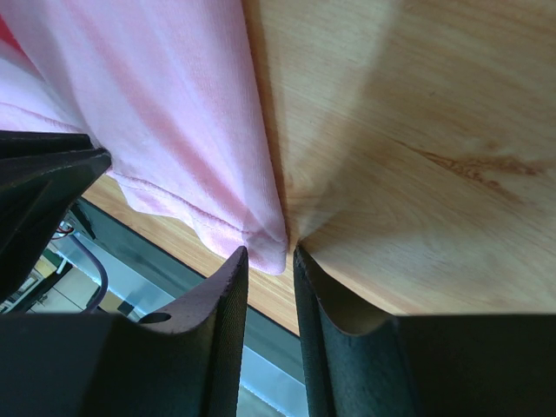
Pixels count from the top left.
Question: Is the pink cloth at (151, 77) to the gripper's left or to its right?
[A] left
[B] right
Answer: A

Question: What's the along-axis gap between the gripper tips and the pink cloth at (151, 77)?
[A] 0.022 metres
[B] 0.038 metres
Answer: A

